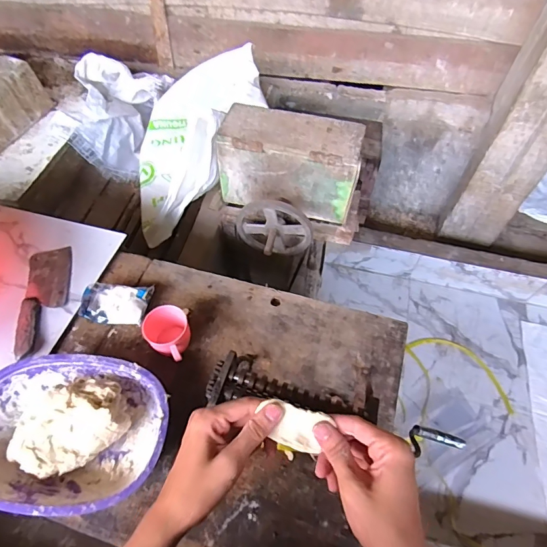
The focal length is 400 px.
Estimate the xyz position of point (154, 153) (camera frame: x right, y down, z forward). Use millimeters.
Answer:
(-402, -406, 1356)

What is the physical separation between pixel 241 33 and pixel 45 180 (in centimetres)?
92.2

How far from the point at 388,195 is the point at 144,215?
125.4 cm

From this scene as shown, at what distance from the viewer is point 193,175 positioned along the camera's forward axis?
45.46 inches

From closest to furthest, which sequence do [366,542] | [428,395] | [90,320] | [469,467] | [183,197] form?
[366,542]
[90,320]
[183,197]
[469,467]
[428,395]

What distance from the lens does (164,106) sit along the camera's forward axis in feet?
4.84

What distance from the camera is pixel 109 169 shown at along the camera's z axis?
1.52 meters

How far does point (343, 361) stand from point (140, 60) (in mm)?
1614

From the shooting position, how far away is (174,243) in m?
1.34

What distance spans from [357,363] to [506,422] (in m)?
1.13

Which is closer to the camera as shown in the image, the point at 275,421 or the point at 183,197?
the point at 275,421

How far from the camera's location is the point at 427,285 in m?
1.79

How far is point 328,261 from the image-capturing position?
1.78 m

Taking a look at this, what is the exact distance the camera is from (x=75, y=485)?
596 millimetres

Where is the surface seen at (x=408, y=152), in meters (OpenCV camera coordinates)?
(0.598, -0.537, 1.783)

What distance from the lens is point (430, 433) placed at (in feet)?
1.66

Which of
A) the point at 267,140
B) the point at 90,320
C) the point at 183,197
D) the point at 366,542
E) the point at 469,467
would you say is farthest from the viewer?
the point at 469,467

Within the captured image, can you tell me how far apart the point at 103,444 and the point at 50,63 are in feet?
5.63

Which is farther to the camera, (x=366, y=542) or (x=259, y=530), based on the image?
(x=259, y=530)

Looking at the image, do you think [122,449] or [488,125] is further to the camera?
[488,125]

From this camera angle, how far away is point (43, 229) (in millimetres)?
881

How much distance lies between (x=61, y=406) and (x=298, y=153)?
0.71m

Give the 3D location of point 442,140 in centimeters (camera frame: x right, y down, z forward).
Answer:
(71.6, -56.6, 170.5)
